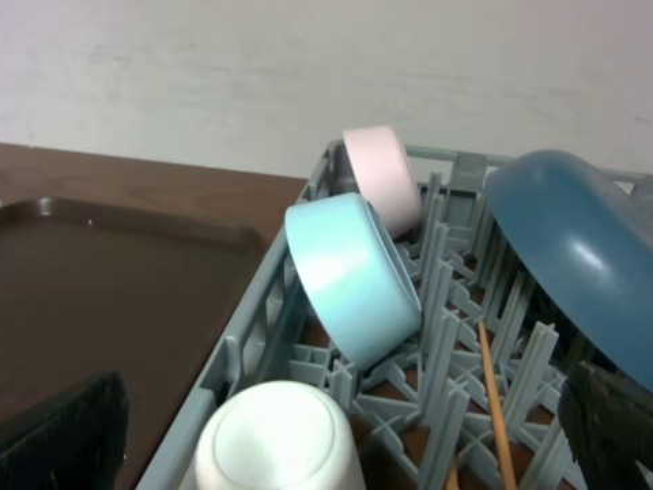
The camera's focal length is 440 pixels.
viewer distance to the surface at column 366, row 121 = 58.0 centimeters.
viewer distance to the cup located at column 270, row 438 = 15.9 centimeters.
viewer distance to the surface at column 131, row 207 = 50.2 centimeters.
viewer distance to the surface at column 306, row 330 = 35.1 centimeters.
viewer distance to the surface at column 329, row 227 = 25.8 centimeters.
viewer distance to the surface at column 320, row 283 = 24.1 centimeters.
